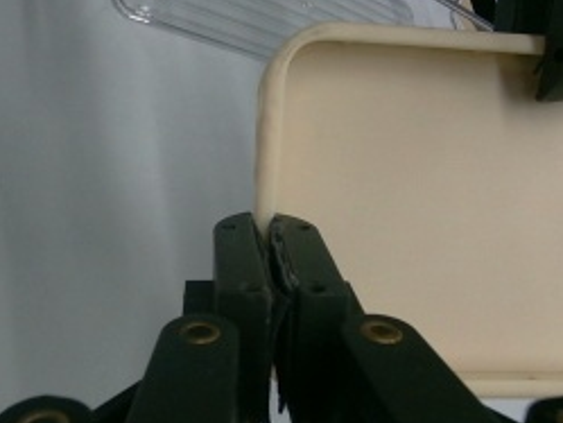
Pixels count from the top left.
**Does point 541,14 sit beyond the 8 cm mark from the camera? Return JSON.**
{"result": true}

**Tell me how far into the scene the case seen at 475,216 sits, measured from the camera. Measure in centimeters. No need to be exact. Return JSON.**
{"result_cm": 11}

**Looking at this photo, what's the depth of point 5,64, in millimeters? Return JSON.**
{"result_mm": 157}

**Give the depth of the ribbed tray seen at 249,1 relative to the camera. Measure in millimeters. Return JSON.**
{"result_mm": 255}

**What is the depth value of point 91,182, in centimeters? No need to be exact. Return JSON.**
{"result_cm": 17}

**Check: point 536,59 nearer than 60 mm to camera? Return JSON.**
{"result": false}

